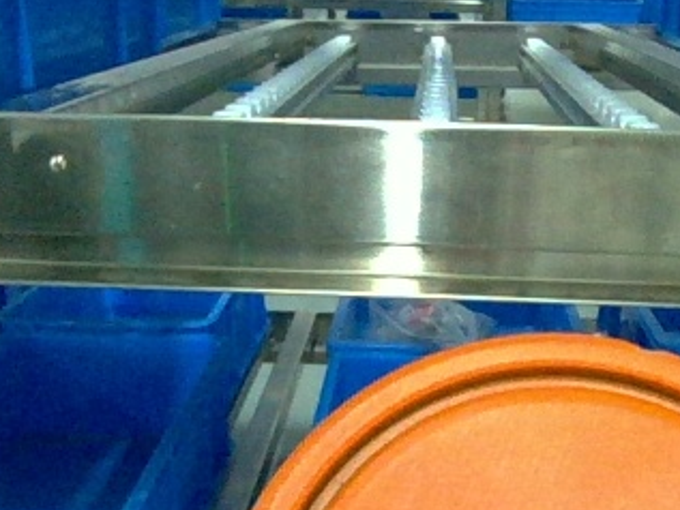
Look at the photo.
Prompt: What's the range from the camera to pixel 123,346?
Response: about 117.8 centimetres

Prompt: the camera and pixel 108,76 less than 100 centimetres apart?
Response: yep

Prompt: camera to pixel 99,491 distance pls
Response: about 110.0 centimetres

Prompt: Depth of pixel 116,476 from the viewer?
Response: about 112.7 centimetres

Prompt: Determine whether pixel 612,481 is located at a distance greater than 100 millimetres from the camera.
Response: nope

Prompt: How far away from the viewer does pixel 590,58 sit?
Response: about 122.4 centimetres

